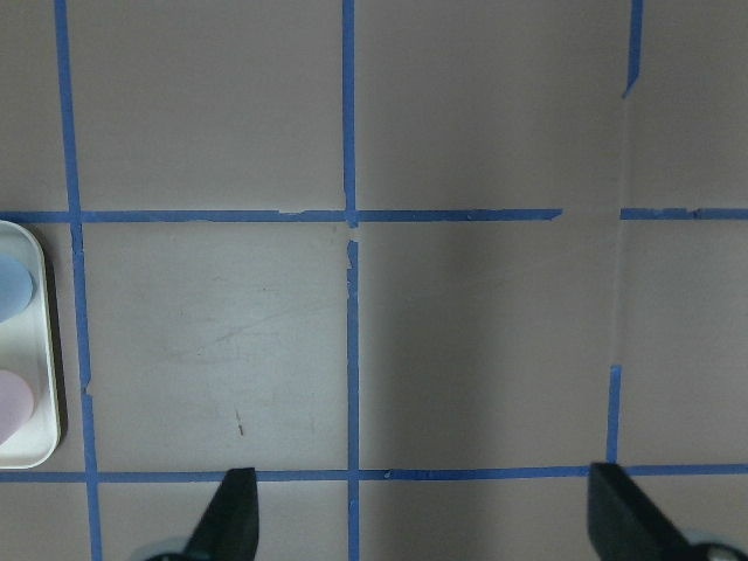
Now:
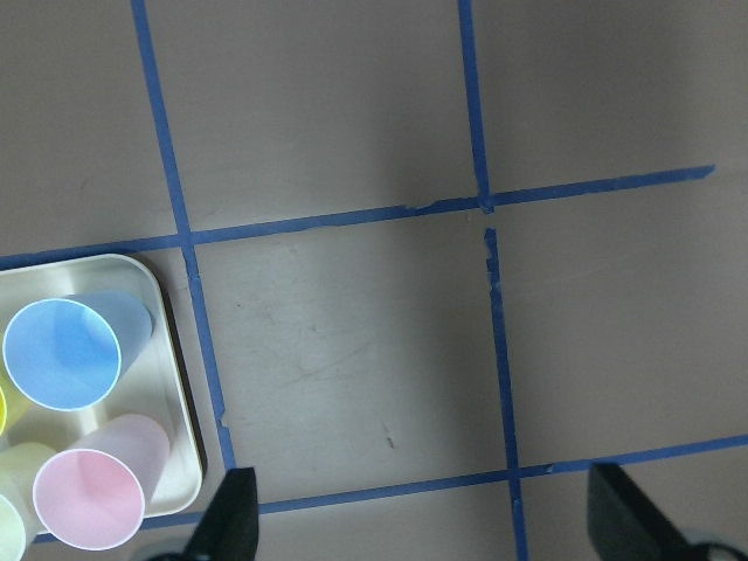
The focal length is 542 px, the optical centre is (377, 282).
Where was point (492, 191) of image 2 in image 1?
[358, 208]
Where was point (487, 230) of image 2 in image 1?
[350, 243]
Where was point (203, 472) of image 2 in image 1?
[62, 435]
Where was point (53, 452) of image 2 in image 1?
out of view
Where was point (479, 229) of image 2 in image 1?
[343, 241]
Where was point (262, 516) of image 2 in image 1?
[110, 484]
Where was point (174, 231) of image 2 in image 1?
[65, 209]
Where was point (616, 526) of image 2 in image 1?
on the gripper
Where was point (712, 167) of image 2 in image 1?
[559, 211]
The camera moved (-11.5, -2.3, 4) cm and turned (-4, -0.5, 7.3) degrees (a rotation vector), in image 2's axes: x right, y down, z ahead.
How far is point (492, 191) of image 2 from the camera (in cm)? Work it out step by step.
Same point in image 1: (358, 208)
Lens distortion: small
With the camera's turn undone = (358, 208) rotated by (4, 0.5, -7.3) degrees = (351, 172)
Shift in x = 351 - 492 = -141 px
Pixels from centre = 351 - 377 = -26 px
Depth = (focal length * move right - pixels from centre * move ahead) / shift = (542 * (-11.5) - (-26) * 4) / (-141) = (-6233 - (-104)) / (-141) = -6129 / (-141) = 43.5 cm
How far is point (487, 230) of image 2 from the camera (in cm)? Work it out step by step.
Same point in image 1: (350, 243)
Lens distortion: small
With the camera's turn undone = (350, 243) rotated by (4, 0.5, -7.3) degrees = (347, 208)
Shift in x = 347 - 487 = -140 px
Pixels from centre = 347 - 377 = -30 px
Depth = (focal length * move right - pixels from centre * move ahead) / shift = (542 * (-11.5) - (-30) * 4) / (-140) = (-6233 - (-120)) / (-140) = -6113 / (-140) = 43.7 cm
